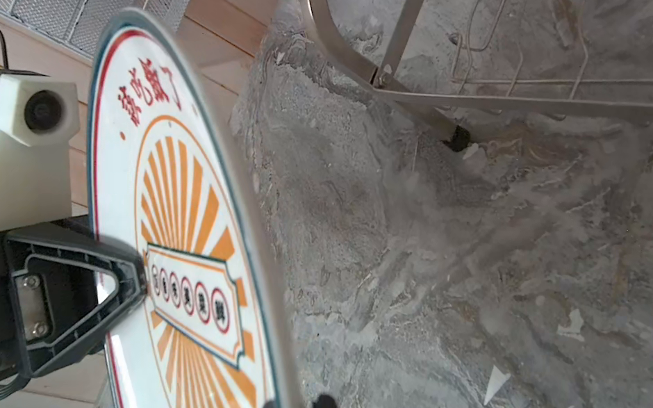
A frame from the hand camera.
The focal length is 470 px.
camera-to-spot at column 476, row 1 distance (mm) ... 351
sensor-to-spot at column 466, row 403 distance (mm) ... 268
greater camera distance (the spot at column 191, row 322, the spot at column 81, row 330) ... spot at column 81, row 330
the spot at column 21, row 57 z-depth (mm) ... 613
the spot at column 466, row 403 / the spot at column 476, row 1 distance (mm) ... 261
